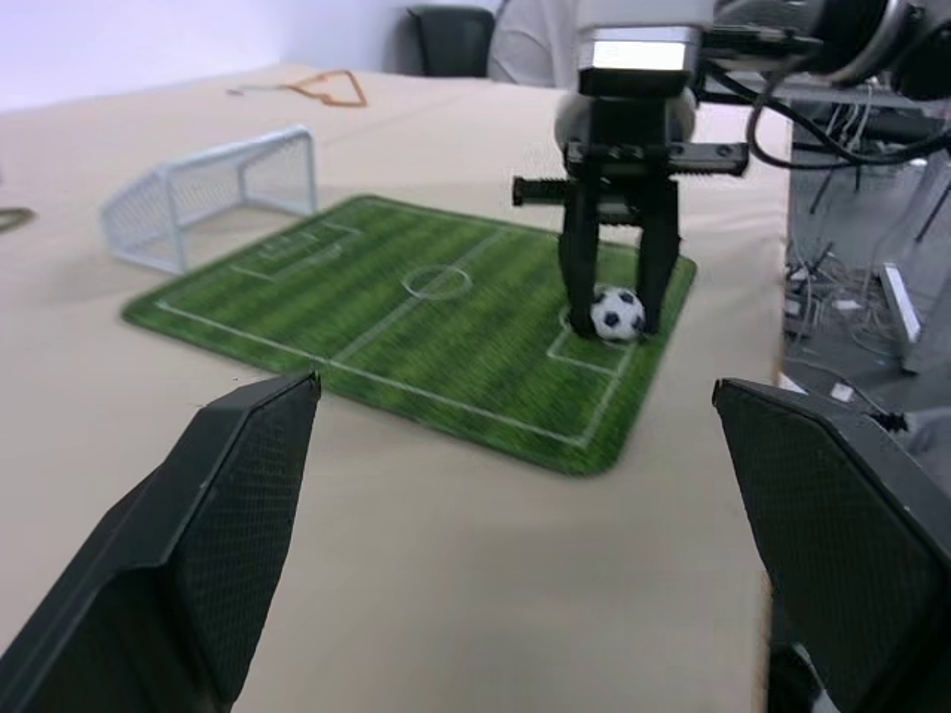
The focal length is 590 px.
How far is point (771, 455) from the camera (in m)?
0.085
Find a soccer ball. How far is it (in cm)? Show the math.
Pixel: (615, 311)
Edges: (592, 314), (644, 314)
Size in pixels = 644 - 592 = 52 px
True size: about 2.2 cm
Depth = focal length * true size / size in pixels = 590 * 2.2 / 52 = 25.0 cm
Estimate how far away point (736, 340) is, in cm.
25.6
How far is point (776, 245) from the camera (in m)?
0.353
